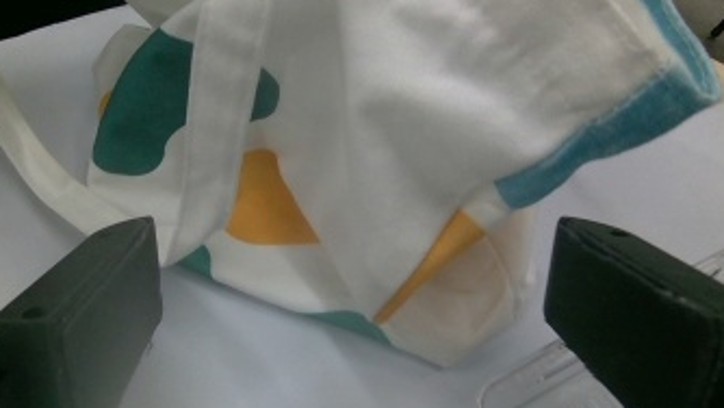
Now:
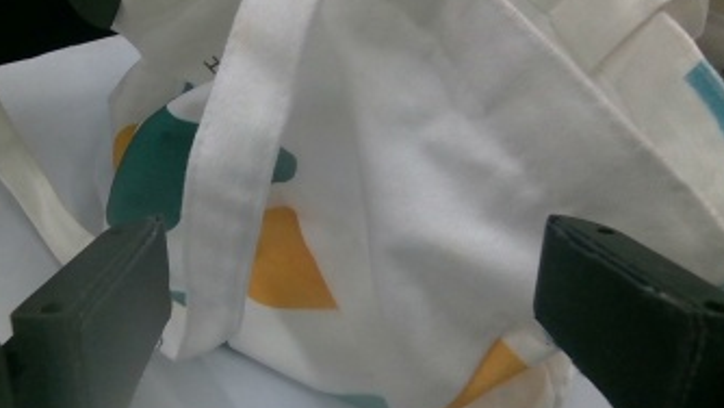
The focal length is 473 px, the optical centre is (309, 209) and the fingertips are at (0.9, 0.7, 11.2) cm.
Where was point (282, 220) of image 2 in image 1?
[262, 164]
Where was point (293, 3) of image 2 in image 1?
out of view
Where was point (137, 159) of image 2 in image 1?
[125, 91]
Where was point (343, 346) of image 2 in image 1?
[319, 272]
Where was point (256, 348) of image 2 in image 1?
[240, 280]
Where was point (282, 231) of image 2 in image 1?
[262, 174]
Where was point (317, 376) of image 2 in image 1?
[295, 299]
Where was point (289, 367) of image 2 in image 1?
[269, 294]
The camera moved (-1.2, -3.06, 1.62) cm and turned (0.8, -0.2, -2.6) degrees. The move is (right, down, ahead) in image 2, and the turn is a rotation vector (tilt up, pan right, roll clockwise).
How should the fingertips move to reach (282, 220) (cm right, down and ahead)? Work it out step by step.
Same point in image 1: (262, 164)
Lens distortion: small
Without the rotation = (262, 164) rotated by (-0.8, 0.2, 2.6) degrees = (266, 169)
Disparity in y = 169 - 220 = -51 px
Pixels from centre = 169 - 209 = -40 px
Depth = (focal length · move down - pixels from centre · move ahead) / disparity = (473 · (-3.06) - (-40) · 1.62) / (-51) = (-1447.38 - (-64.8)) / (-51) = -1382.58 / (-51) = 27.1 cm
Right of the camera = (x - centre x) · depth / focal length = (282 - 309) · 27.1 / 473 = -1.5 cm
Down from the camera = (y - centre y) · depth / focal length = (220 - 209) · 27.1 / 473 = 0.6 cm
From the fingertips = (right, down, depth) - fingertips = (-1.5, 0.6, 27.1) - (0.9, 0.7, 11.2) = (-2.4, -0.1, 15.9) cm
Would closing now pinch that exact spot? no
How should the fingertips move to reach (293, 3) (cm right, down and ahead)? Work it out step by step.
Same point in image 1: out of view, so can't triangulate
Depth by eye ≈ 10.2 cm
Right of the camera = (x - centre x) · depth / focal length = (293 - 309) · 10.2 / 473 = -0.3 cm
Down from the camera = (y - centre y) · depth / focal length = (3 - 209) · 10.2 / 473 = -4.4 cm
From the fingertips = (right, down, depth) - fingertips = (-0.3, -4.4, 10.2) - (0.9, 0.7, 11.2) = (-1.2, -5.1, -1.0) cm
Would closing now pinch that exact spot? no
